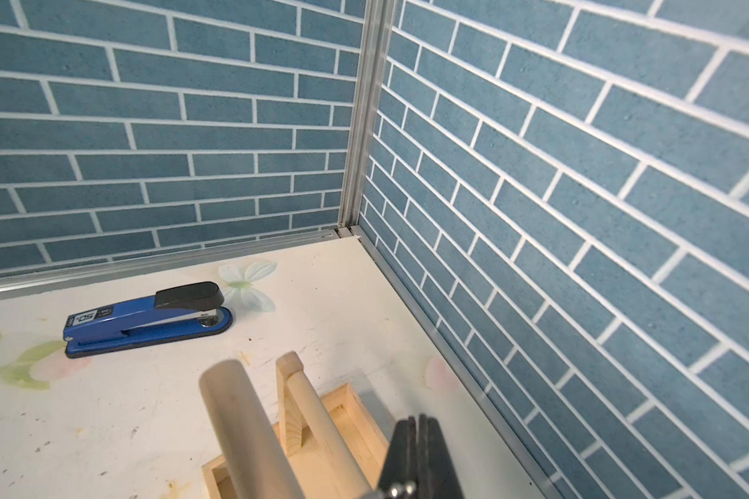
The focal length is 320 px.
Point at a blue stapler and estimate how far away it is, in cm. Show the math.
Position in the image: (178, 314)
Opposite edges: (143, 297), (150, 344)
Size in the image = sqrt((150 - 143)^2 + (344 - 297)^2) = 48 px
Physical size ≈ 5.6 cm
Depth = focal length * physical size / size in the image = 320 * 5.6 / 48 = 37.3 cm
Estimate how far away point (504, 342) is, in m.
0.434
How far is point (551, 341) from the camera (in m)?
0.375
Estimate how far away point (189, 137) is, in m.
0.460
